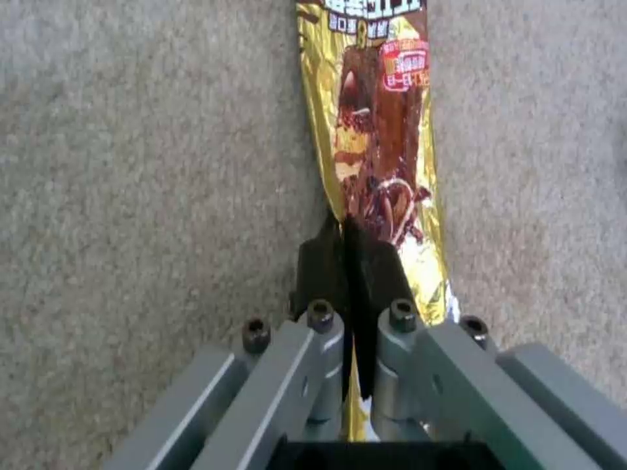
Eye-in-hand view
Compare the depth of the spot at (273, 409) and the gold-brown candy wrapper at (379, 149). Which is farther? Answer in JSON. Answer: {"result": "gold-brown candy wrapper at (379, 149)"}
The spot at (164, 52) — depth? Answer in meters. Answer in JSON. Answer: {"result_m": 0.127}
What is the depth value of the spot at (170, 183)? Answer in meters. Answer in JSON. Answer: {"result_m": 0.121}
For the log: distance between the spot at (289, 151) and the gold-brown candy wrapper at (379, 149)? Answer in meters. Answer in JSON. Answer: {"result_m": 0.042}
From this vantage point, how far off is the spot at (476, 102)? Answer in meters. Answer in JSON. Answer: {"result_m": 0.187}
